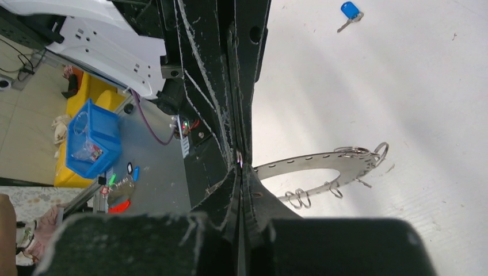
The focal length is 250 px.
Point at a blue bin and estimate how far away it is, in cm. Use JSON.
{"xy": [94, 125], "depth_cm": 82.0}
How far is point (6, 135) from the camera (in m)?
2.241
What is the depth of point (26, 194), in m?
2.074
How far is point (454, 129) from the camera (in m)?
0.322
